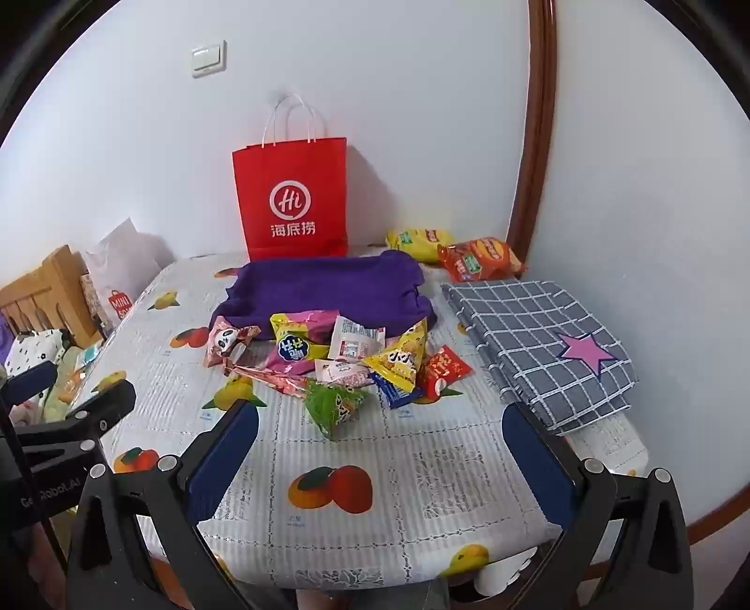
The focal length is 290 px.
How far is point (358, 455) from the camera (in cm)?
27.9
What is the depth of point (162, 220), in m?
0.587
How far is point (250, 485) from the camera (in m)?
0.236
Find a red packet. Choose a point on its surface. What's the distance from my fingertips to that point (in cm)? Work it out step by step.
Where the fingertips would meet: at (384, 398), depth ≈ 12.9 cm
Red packet: at (444, 369), depth ≈ 35.8 cm
Forward = object depth - fingertip depth = 35.8 - 12.9 = 22.9 cm
Right of the fingertips ≈ 7.8 cm
Down from the fingertips ≈ 2.8 cm
Distance = √(forward² + right² + down²) = √(22.9² + 7.8² + 2.8²) = 24.4 cm
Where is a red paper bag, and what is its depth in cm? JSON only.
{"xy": [290, 185], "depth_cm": 50.6}
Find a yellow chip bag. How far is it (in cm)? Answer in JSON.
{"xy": [399, 363], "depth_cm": 32.9}
